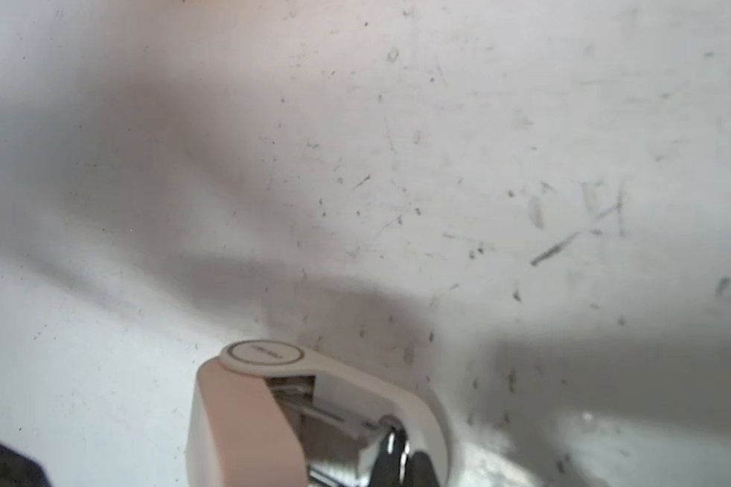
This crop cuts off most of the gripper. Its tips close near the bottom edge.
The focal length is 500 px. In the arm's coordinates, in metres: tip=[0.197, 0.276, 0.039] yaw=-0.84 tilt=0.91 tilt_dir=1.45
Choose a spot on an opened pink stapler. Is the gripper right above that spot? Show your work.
Opened pink stapler: pixel (246, 477)
Spot straight below the gripper: (472, 441)
Gap right in the image ~ -0.019 m
Gap up in the image ~ 0.002 m
Image right, in the arm's axes = (cos(yaw), sin(yaw)) = (cos(-0.84), sin(-0.84)) = (0.667, -0.745)
Image up, in the arm's axes = (-sin(yaw), cos(yaw)) = (0.745, 0.667)
Move = gap right * image right + gap up * image up = -0.019 * (0.667, -0.745) + 0.002 * (0.745, 0.667) = (-0.011, 0.015) m
Goal = tip + move = (0.197, 0.276) + (-0.011, 0.015) = (0.186, 0.291) m
Distance to move = sqrt((-0.011)**2 + 0.015**2) = 0.019 m
Lined up (within 0.02 m)? 0.019 < 0.02, so yes
